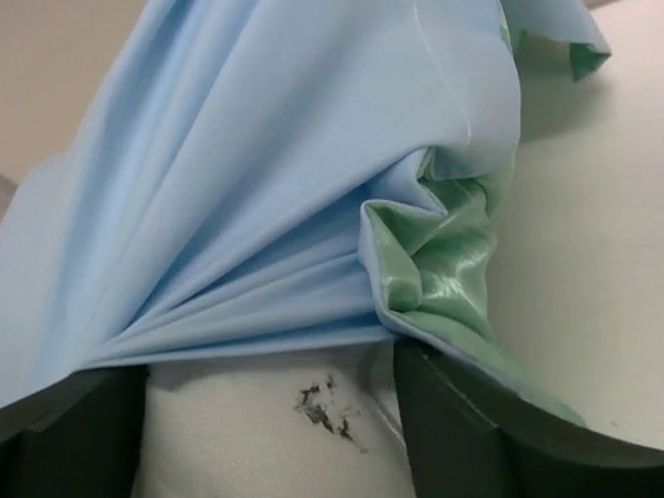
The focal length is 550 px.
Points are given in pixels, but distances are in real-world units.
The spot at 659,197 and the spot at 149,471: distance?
Around 29.2 cm
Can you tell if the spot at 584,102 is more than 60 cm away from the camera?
No
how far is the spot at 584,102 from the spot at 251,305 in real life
Around 31.4 cm
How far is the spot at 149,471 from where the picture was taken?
Around 11.9 cm
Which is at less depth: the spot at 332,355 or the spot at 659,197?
The spot at 332,355
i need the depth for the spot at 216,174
Around 12.9 cm
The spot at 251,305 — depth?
Around 12.2 cm
